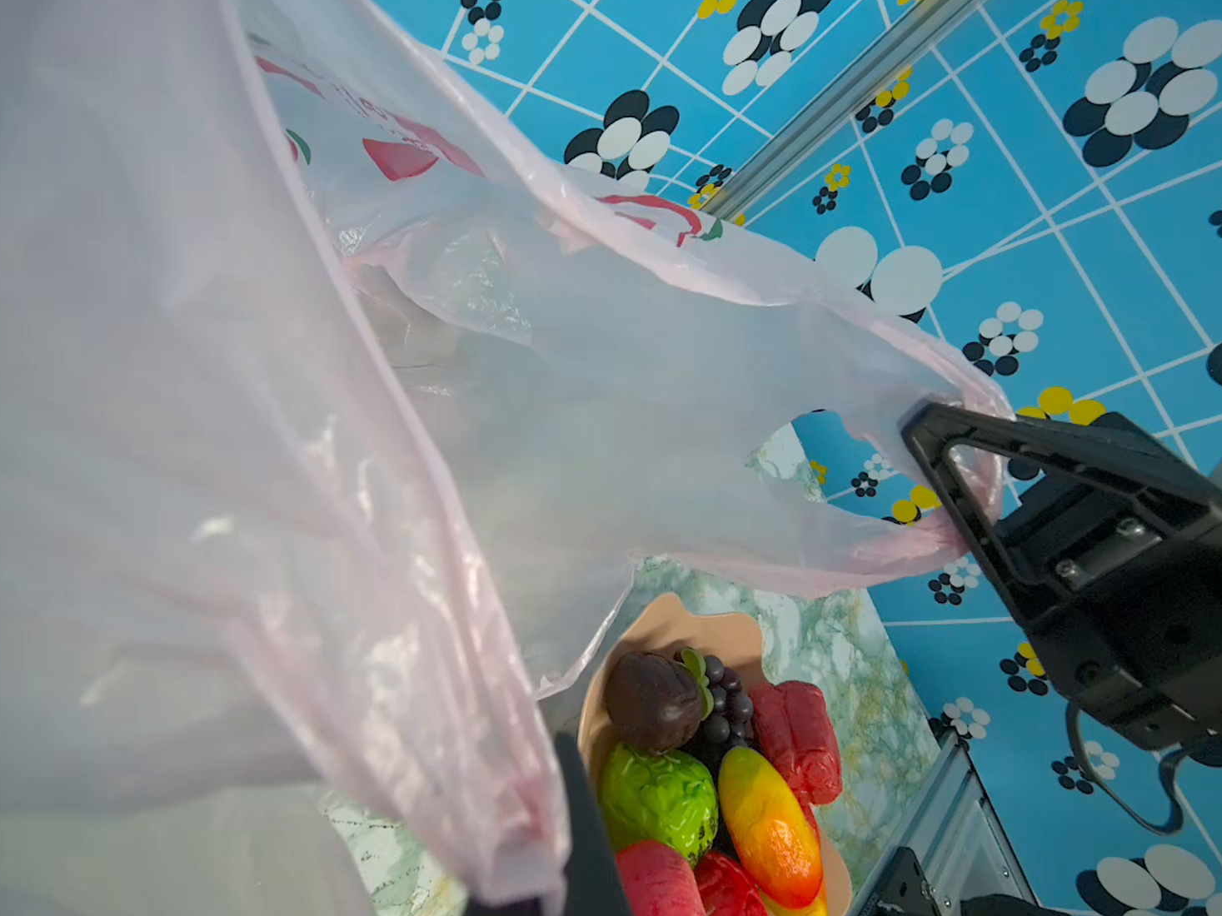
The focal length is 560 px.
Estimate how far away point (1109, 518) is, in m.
0.18
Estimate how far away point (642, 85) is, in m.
0.59
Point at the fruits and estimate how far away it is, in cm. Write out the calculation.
Pixel: (771, 829)
Edge pixels: (735, 847), (802, 810)
Size in pixels = √((802 − 735)² + (847 − 810)²) = 77 px
Physical size ≈ 4.5 cm
Depth = focal length × physical size ÷ size in pixels = 560 × 4.5 ÷ 77 = 32.7 cm
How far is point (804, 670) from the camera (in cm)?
56.9
